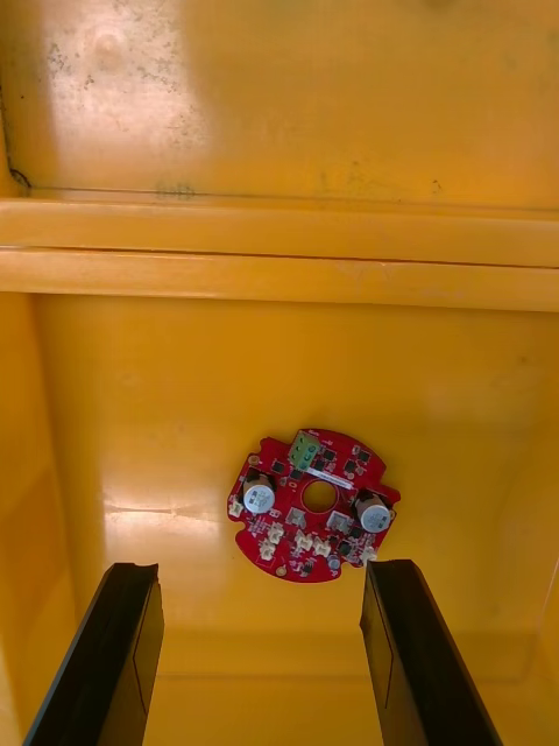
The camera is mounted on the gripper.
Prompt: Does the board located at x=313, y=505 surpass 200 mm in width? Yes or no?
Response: no

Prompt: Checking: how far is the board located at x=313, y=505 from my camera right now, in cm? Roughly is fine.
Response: 26 cm

